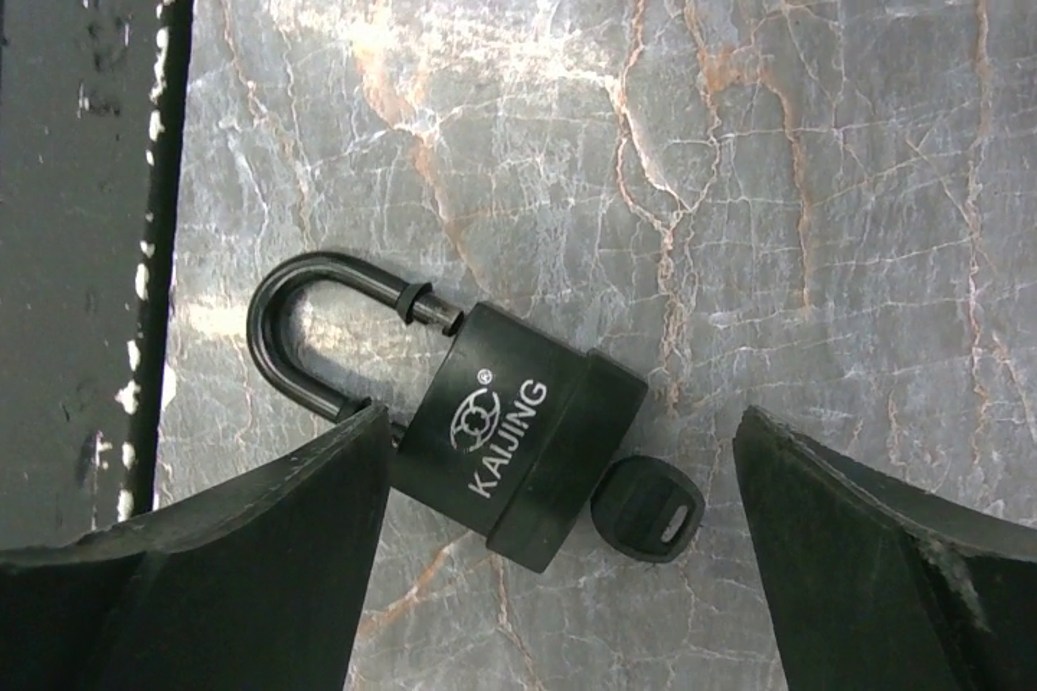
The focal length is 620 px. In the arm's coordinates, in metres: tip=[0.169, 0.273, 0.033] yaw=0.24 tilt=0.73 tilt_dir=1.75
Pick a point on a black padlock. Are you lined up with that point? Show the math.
Black padlock: pixel (512, 438)
Spot straight below the gripper: (562, 412)
Offset right in the image ≈ -0.013 m
Offset up in the image ≈ -0.005 m
Image right, in the arm's axes = (cos(yaw), sin(yaw)) = (cos(0.24), sin(0.24)) = (0.971, 0.238)
Image up, in the arm's axes = (-sin(yaw), cos(yaw)) = (-0.238, 0.971)
Move = offset right * image right + offset up * image up = -0.013 * (0.971, 0.238) + (-0.005) * (-0.238, 0.971) = (-0.011, -0.008) m
Goal = tip + move = (0.169, 0.273) + (-0.011, -0.008) = (0.158, 0.265) m
Distance to move = sqrt((-0.011)^2 + (-0.008)^2) = 0.014 m
Lined up (within 0.02 m)? 0.014 < 0.02, so yes
